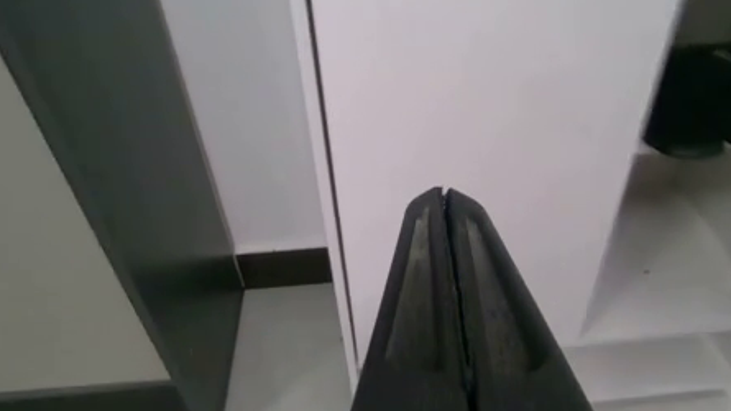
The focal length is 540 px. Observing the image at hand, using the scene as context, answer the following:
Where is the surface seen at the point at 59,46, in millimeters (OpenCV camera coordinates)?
(-237, -123, 438)

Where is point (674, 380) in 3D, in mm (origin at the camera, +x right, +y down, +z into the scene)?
(429, 242, 700)

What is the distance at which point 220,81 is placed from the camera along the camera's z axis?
71.1 centimetres

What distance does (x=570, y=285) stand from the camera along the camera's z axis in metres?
0.585

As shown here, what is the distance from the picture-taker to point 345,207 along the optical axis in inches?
20.67

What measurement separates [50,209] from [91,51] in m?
0.140

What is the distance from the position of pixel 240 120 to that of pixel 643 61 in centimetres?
50.8

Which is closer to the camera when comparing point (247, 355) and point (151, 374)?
point (151, 374)

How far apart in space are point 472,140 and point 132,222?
1.109 feet

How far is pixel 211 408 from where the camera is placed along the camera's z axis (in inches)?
27.94

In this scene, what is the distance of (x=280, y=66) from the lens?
0.701 metres

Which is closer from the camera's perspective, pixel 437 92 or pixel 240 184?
pixel 437 92

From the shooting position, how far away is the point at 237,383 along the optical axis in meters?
0.789

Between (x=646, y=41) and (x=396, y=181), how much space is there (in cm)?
24.0

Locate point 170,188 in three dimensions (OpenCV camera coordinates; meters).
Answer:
(-0.226, -0.019, 0.641)

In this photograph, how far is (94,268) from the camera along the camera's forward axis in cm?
50.9

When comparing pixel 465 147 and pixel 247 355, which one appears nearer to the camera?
pixel 465 147

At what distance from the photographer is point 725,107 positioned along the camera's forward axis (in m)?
0.553

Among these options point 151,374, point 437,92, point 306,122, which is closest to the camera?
point 437,92

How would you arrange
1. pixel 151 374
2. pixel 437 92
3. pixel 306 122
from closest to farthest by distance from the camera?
1. pixel 437 92
2. pixel 151 374
3. pixel 306 122

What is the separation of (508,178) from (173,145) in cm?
40.2

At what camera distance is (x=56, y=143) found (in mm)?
430

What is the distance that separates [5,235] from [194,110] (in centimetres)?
30.8
